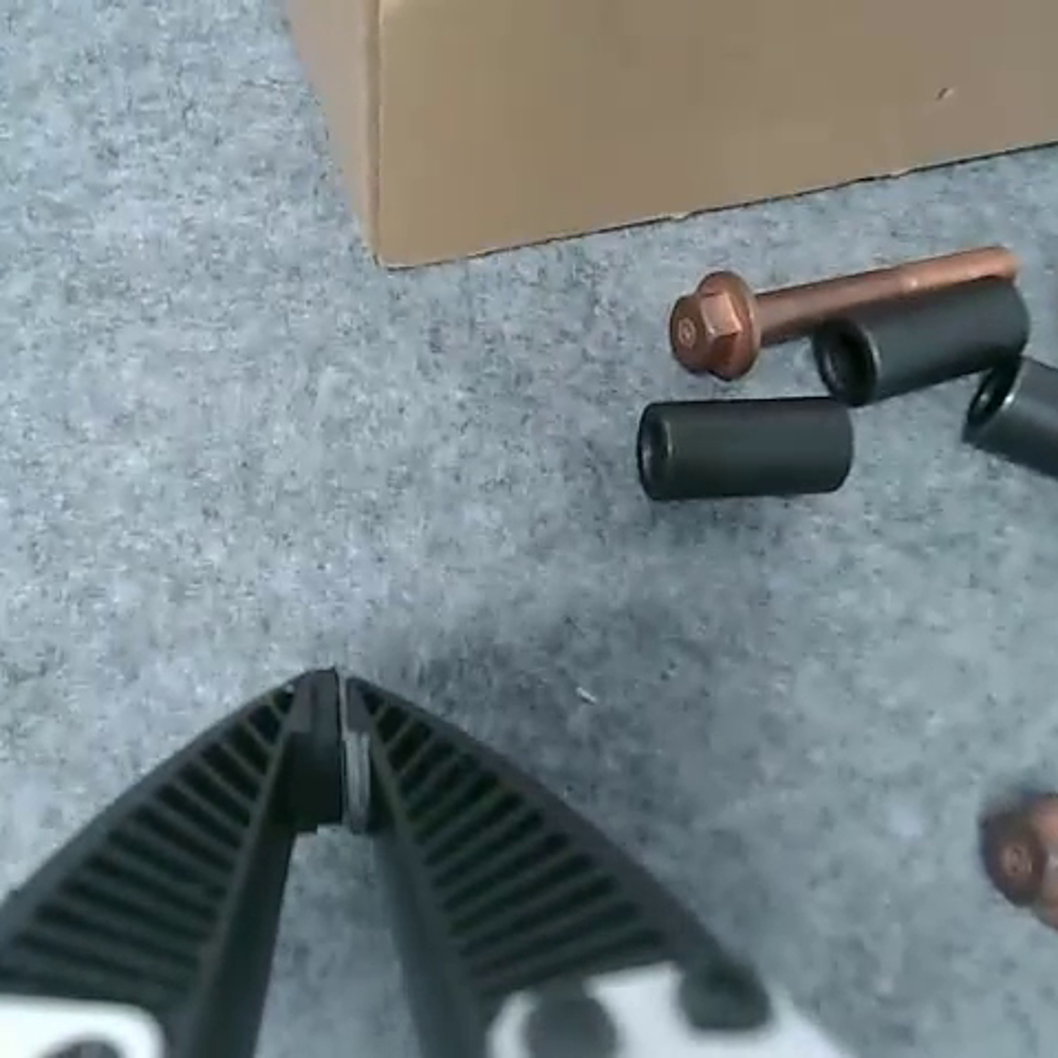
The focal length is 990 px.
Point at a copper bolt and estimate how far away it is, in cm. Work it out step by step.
Position in the image: (1050, 843)
Endpoints: (1045, 794), (1045, 922)
Size in the image = 922 − 794 = 128 px
Real size ≈ 1.9 cm
Depth = focal length × real size / size in the image = 990 × 1.9 / 128 = 14.7 cm
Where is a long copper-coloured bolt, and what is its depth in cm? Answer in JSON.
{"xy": [721, 325], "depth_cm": 18.7}
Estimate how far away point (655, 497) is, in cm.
18.3
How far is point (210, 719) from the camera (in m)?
0.170
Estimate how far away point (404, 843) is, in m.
0.097
